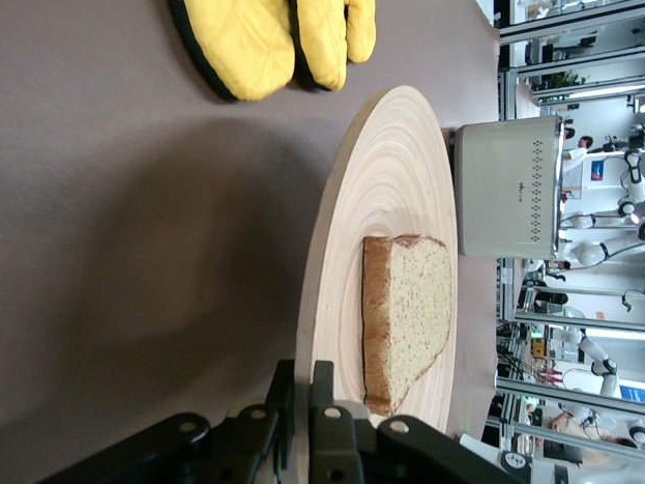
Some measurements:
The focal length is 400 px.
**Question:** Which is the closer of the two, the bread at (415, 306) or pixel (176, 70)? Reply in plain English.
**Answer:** Of pixel (176, 70) and the bread at (415, 306), the one nearer the lens is pixel (176, 70).

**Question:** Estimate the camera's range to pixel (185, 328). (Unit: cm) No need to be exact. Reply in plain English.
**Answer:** Relative to the camera, pixel (185, 328) sits at a depth of 22 centimeters.

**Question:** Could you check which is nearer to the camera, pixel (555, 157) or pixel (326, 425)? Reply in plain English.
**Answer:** Of pixel (555, 157) and pixel (326, 425), the one in front from the camera's view is pixel (326, 425).

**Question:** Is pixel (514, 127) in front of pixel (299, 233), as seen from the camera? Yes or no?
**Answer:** no

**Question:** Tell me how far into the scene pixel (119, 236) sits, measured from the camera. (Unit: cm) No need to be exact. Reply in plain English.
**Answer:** Along the camera's viewing axis, pixel (119, 236) is 18 centimeters out.

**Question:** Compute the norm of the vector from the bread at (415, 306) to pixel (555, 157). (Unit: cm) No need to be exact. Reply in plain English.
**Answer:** Measured in 3D, the distance from the bread at (415, 306) to pixel (555, 157) is 49 centimeters.

